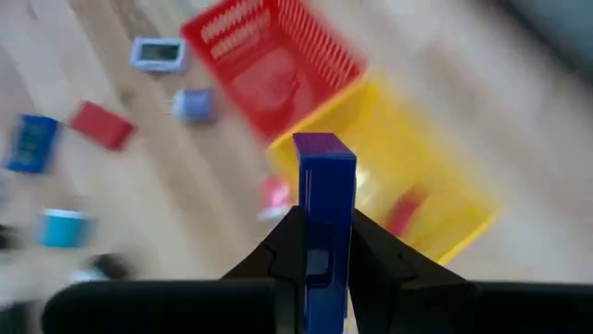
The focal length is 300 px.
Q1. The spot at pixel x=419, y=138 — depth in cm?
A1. 29.4

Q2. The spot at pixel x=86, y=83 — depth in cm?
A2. 35.1

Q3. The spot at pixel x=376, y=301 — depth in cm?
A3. 6.8

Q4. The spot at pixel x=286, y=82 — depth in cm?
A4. 33.1

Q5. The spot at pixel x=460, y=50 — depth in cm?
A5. 32.7

